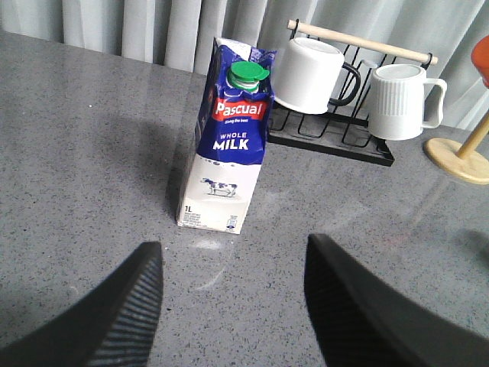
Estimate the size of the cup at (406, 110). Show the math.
Physical size ≈ 11.4 cm
Endpoints: (405, 139), (410, 64)
Apparent size = sqrt((410 - 405)^2 + (139 - 64)^2) = 75 px
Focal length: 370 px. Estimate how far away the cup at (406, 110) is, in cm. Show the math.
Distance from the camera = focal length * physical size / apparent size = 370 * 11.4 / 75 = 56.2 cm
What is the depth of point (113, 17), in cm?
69.1
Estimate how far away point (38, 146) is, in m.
0.472
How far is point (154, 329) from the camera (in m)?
0.105
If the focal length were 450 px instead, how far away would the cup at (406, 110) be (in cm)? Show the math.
Distance from the camera = focal length * physical size / apparent size = 450 * 11.4 / 75 = 68.4 cm
